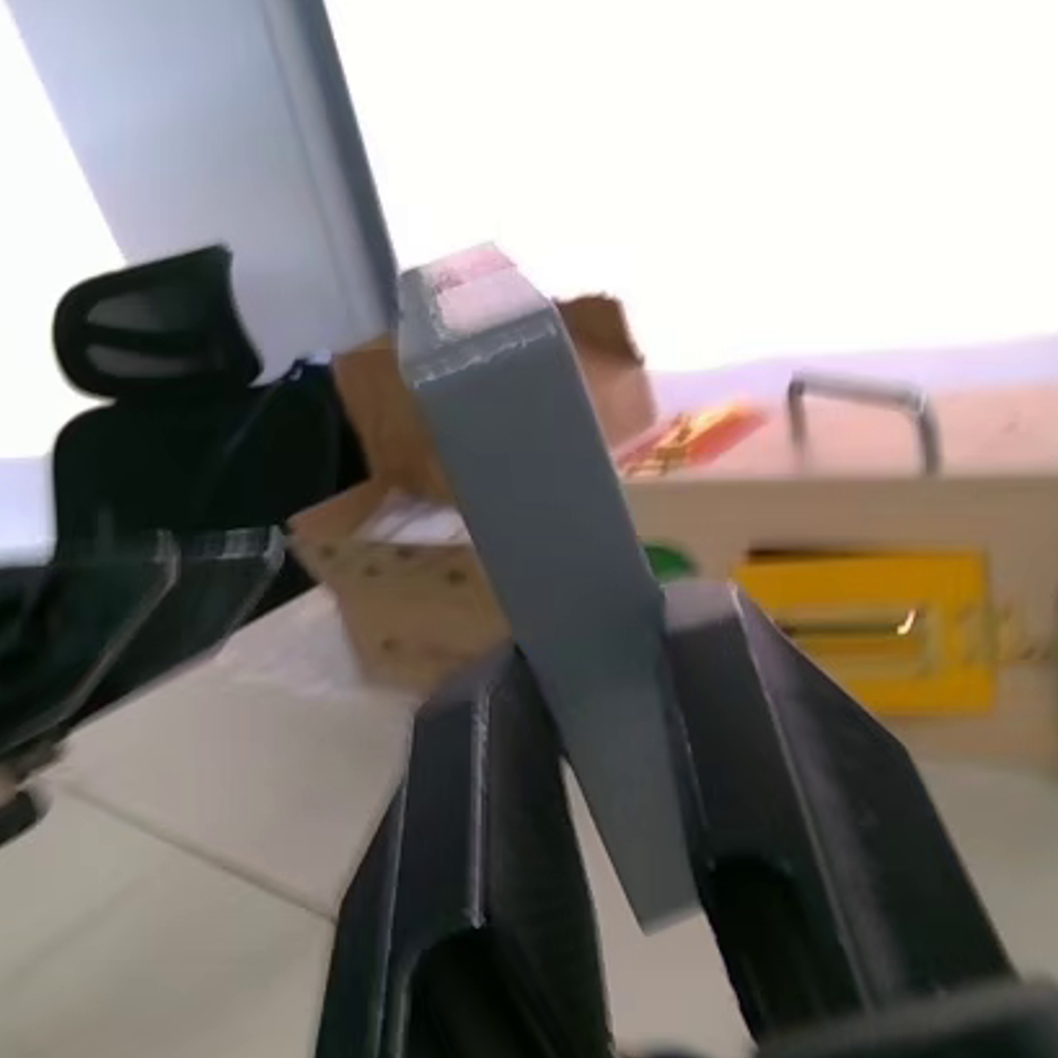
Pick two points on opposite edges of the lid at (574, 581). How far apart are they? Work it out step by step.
True size ≈ 1.4 cm
Edges: (505, 610), (643, 553)
Apparent size = √((643 - 505)² + (610 - 553)²) = 149 px
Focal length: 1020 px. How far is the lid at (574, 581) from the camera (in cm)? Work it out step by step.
Depth = focal length × true size / apparent size = 1020 × 1.4 / 149 = 9.6 cm
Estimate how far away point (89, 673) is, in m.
0.184
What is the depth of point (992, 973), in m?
0.064
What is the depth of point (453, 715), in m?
0.090
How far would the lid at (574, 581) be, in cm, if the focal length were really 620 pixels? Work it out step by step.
Depth = focal length × true size / apparent size = 620 × 1.4 / 149 = 5.8 cm
